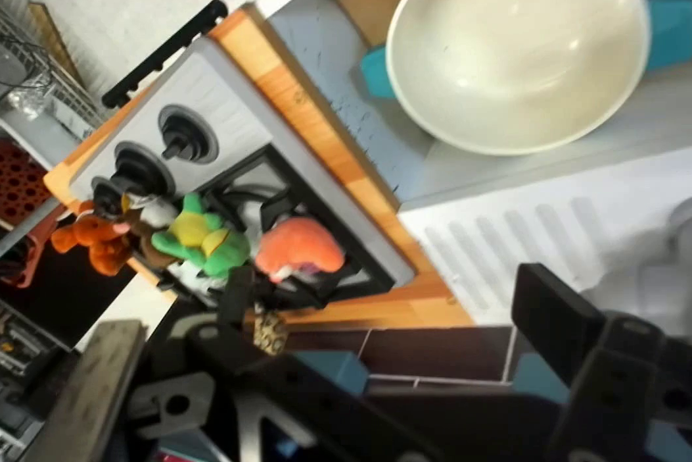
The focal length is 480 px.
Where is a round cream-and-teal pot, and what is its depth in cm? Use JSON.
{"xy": [518, 72], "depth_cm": 30.5}
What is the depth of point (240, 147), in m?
0.33
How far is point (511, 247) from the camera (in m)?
0.30
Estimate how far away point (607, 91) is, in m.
0.25
